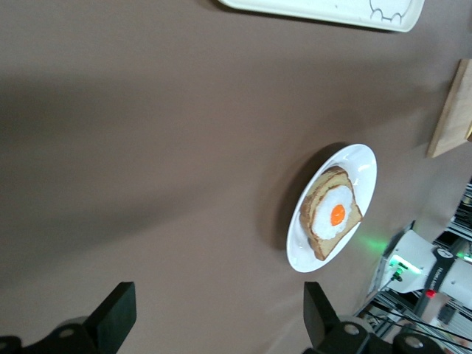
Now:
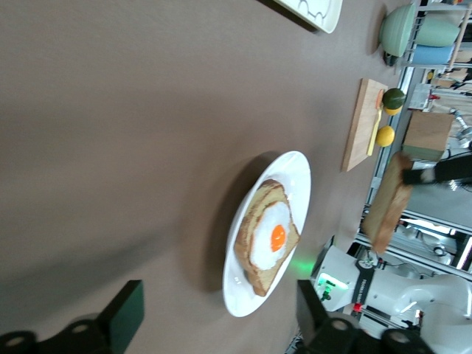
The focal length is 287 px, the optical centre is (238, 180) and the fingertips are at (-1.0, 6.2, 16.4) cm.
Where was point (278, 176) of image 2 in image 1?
[343, 164]
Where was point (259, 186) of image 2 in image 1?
[324, 172]
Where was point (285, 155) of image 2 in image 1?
[349, 148]
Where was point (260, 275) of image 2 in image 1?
[320, 243]
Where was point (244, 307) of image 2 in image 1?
[305, 267]
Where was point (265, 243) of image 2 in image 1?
[325, 218]
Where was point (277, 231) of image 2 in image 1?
[337, 209]
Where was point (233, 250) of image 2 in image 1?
[299, 220]
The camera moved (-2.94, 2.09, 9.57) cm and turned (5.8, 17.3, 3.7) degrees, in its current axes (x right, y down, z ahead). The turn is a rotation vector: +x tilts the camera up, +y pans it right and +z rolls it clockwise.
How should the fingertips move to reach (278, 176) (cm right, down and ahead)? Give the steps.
Match in image 1: (343, 164)
Lens distortion: small
With the camera's turn undone = (343, 164) rotated by (-5.8, -17.3, -3.7) degrees = (252, 190)
Disparity in x = 252 - 278 = -26 px
Pixels from centre = 252 - 238 = 14 px
Depth = (focal length * move right - pixels from centre * move ahead) / disparity = (287 * (-2.94) - 14 * 9.57) / (-26) = (-843.78 - 133.98) / (-26) = -977.76 / (-26) = 37.6 cm
Right of the camera = (x - centre x) * depth / focal length = (278 - 238) * 37.6 / 287 = 5.2 cm
Down from the camera = (y - centre y) * depth / focal length = (176 - 180) * 37.6 / 287 = -0.5 cm
From the fingertips = (right, down, depth) - fingertips = (5.2, -0.5, 37.6) - (-1.0, 6.2, 16.4) = (6.2, -6.7, 21.2) cm
Is that point where the fingertips would close? no
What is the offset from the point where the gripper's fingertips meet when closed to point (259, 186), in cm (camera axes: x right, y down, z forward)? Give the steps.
Match in image 1: (324, 172)
Lens distortion: small
With the camera's turn undone = (324, 172) rotated by (-5.8, -17.3, -3.7) degrees = (235, 198)
Disparity in x = 235 - 259 = -24 px
Pixels from centre = 235 - 238 = -3 px
Depth = (focal length * move right - pixels from centre * move ahead) / disparity = (287 * (-2.94) - (-3) * 9.57) / (-24) = (-843.78 - (-28.71)) / (-24) = -815.07 / (-24) = 34.0 cm
Right of the camera = (x - centre x) * depth / focal length = (259 - 238) * 34.0 / 287 = 2.5 cm
Down from the camera = (y - centre y) * depth / focal length = (186 - 180) * 34.0 / 287 = 0.7 cm
From the fingertips = (right, down, depth) - fingertips = (2.5, 0.7, 34.0) - (-1.0, 6.2, 16.4) = (3.5, -5.5, 17.6) cm
Is that point where the fingertips would close? no
